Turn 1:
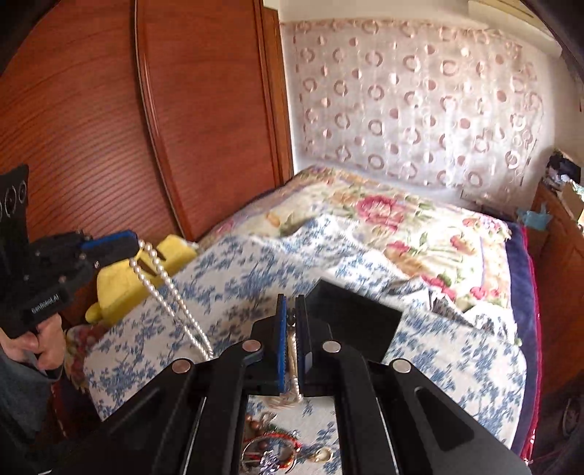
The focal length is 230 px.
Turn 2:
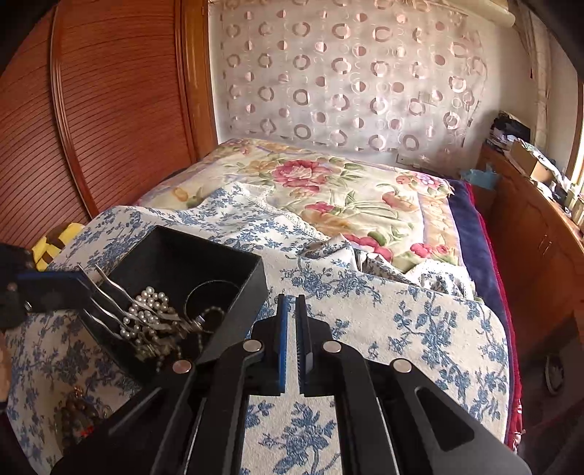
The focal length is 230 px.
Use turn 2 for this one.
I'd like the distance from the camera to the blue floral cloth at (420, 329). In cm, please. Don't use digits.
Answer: eighteen centimetres
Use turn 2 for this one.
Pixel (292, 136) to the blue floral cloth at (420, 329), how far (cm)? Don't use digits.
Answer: two hundred centimetres
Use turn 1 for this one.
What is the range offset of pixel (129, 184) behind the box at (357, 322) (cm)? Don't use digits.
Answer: thirty-eight centimetres
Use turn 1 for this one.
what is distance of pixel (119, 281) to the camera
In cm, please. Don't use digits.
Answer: fifty-one centimetres
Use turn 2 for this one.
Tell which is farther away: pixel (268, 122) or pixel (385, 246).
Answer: pixel (268, 122)
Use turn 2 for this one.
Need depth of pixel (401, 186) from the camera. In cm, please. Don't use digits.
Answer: ninety-four centimetres
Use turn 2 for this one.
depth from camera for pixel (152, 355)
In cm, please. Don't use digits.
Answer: fifteen centimetres
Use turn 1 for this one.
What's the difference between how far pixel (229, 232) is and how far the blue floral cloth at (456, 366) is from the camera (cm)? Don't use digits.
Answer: sixty-eight centimetres
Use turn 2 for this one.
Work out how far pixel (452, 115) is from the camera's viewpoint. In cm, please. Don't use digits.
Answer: one hundred nineteen centimetres
